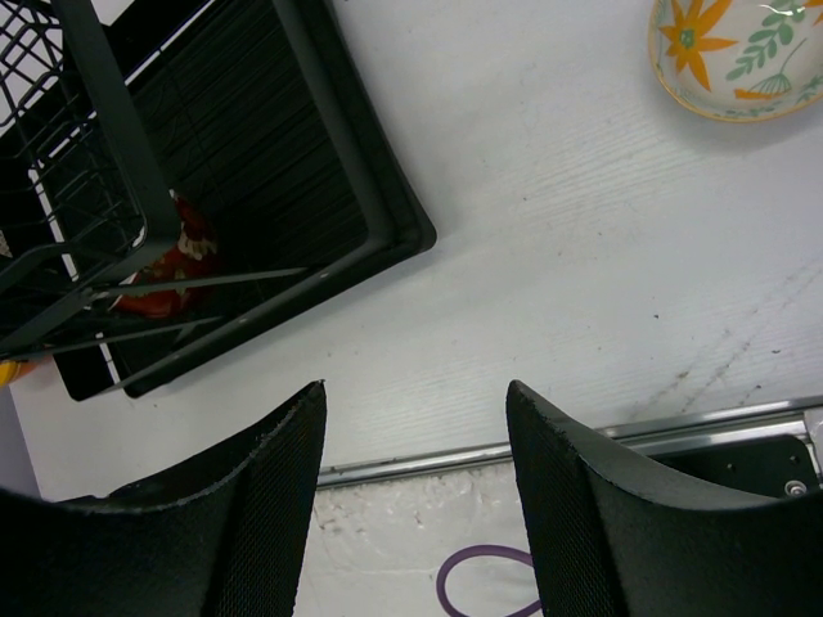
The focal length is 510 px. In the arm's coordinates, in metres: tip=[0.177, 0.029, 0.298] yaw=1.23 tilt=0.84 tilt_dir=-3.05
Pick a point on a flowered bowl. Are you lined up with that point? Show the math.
Flowered bowl: at (738, 61)
Where the gripper would land if it went straight down: (570, 296)
Error right in the image ≈ 0.105 m
Error up in the image ≈ 0.165 m
Image right, in the arm's axes = (cos(yaw), sin(yaw)) = (cos(1.23), sin(1.23)) = (0.334, 0.942)
Image up, in the arm's axes = (-sin(yaw), cos(yaw)) = (-0.942, 0.334)
Move = error right × image right + error up × image up = 0.105 × (0.334, 0.942) + 0.165 × (-0.942, 0.334) = (-0.120, 0.154) m
Goal = tip + move = (0.177, 0.029) + (-0.120, 0.154) = (0.057, 0.183) m
Length of the move = √((-0.120)² + 0.154²) = 0.195 m
Lined up (within 0.02 m)? 0.195 ≥ 0.02, so no
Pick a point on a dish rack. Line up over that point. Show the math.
Dish rack: at (241, 112)
Where the gripper would land if it went straight down: (570, 296)
Error right in the image ≈ -0.313 m
Error up in the image ≈ 0.169 m
Image right, in the arm's axes = (cos(yaw), sin(yaw)) = (cos(1.23), sin(1.23)) = (0.334, 0.942)
Image up, in the arm's axes = (-sin(yaw), cos(yaw)) = (-0.942, 0.334)
Move = error right × image right + error up × image up = -0.313 × (0.334, 0.942) + 0.169 × (-0.942, 0.334) = (-0.264, -0.238) m
Goal = tip + move = (0.177, 0.029) + (-0.264, -0.238) = (-0.087, -0.209) m
Length of the move = √((-0.264)² + (-0.238)²) = 0.355 m
Lined up already (within 0.02 m)? 0.355 ≥ 0.02, so no
